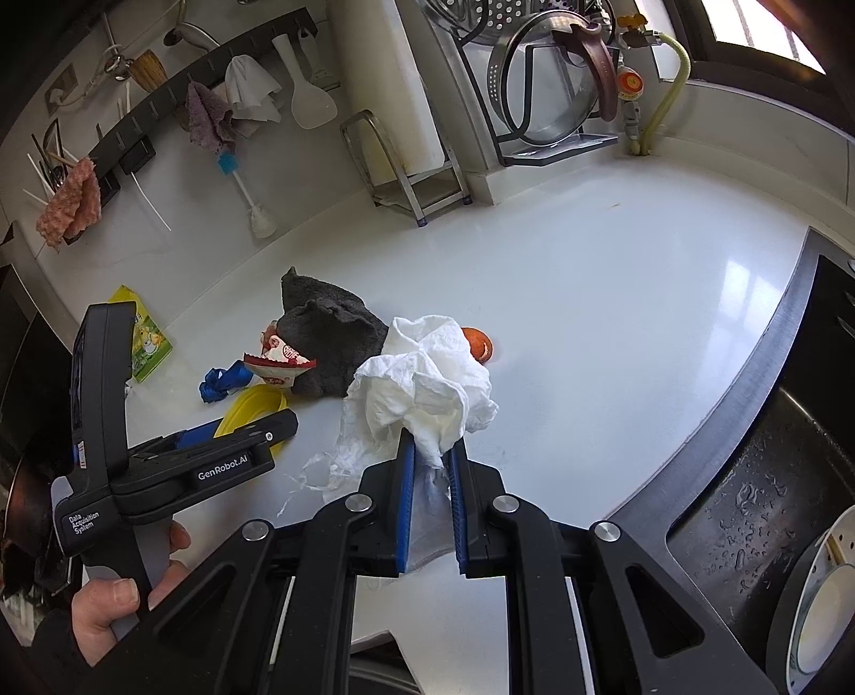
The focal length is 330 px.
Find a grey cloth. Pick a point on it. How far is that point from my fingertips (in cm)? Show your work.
Where the fingertips would meet: pixel (432, 455), depth ~ 12.9 cm
Grey cloth: pixel (327, 324), depth ~ 20.7 cm
Ahead = object depth - fingertip depth = 20.7 - 12.9 = 7.8 cm
Right of the fingertips ~ -6.8 cm
Down from the fingertips ~ -6.3 cm
Distance = sqrt(ahead**2 + right**2 + down**2) = sqrt(7.8**2 + (-6.8)**2 + (-6.3)**2) = 12.1 cm
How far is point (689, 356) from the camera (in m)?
0.14
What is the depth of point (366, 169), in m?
0.49
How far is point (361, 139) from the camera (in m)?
0.41
